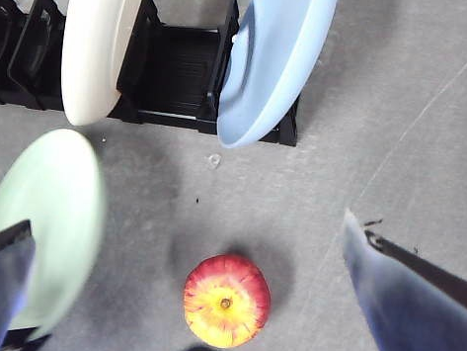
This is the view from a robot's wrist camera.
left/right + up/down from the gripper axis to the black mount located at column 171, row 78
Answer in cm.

Shift 2.3 cm to the left and 3.3 cm down.

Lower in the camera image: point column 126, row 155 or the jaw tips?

The jaw tips are lower in the camera image.

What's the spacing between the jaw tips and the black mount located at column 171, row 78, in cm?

My estimate: 36.4 cm.

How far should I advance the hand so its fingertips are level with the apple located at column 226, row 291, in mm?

Estimated 165 mm.

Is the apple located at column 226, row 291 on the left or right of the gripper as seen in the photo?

Right, that's it.

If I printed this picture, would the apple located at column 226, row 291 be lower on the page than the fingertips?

Yes.

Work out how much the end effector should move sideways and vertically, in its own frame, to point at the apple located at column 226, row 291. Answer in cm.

To center the apple located at column 226, row 291 on the tool axis, the gripper moves 2.6 cm to the right and 15.6 cm down.

